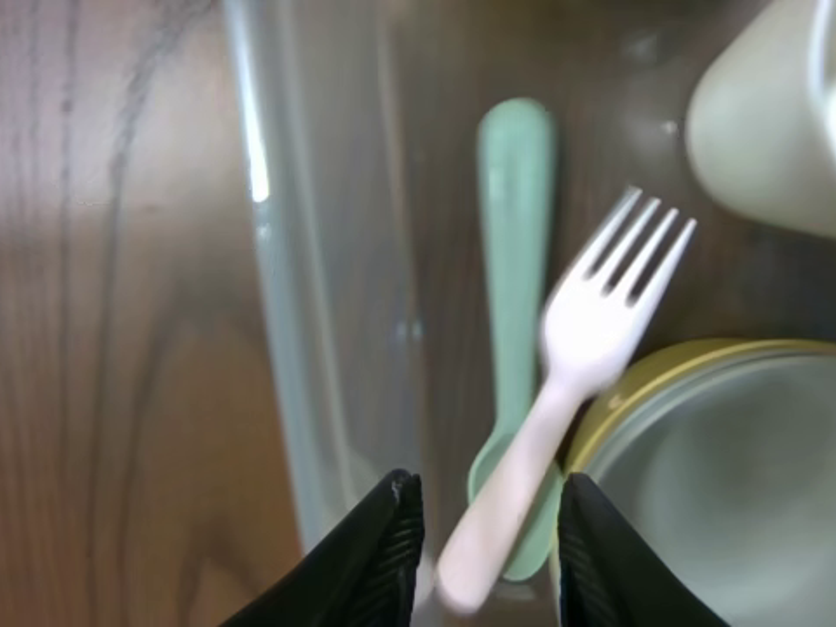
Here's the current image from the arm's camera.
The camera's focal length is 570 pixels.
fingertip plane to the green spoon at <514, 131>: 12.0 cm
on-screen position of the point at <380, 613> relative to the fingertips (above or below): below
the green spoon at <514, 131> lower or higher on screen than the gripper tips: higher
